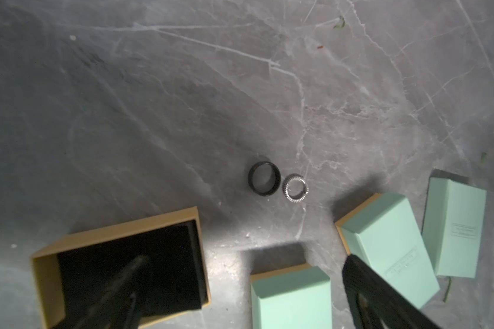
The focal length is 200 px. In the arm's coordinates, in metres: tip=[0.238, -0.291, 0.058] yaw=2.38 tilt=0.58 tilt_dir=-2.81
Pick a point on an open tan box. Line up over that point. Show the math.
Open tan box: pixel (114, 229)
Going straight down, the gripper lands at: (231, 231)
Gap right in the image ≈ -0.070 m
Gap up in the image ≈ 0.009 m
Image right, in the arm's axes = (cos(yaw), sin(yaw)) = (cos(2.38), sin(2.38)) = (-0.724, 0.690)
Image up, in the arm's axes = (-sin(yaw), cos(yaw)) = (-0.690, -0.724)
Move = gap right × image right + gap up × image up = -0.070 × (-0.724, 0.690) + 0.009 × (-0.690, -0.724) = (0.044, -0.055) m
Goal = tip + move = (0.238, -0.291) + (0.044, -0.055) = (0.282, -0.346) m
Distance to move = √(0.044² + (-0.055)²) = 0.070 m
Lined up to begin with (within 0.02 m)? 0.070 ≥ 0.02, so no
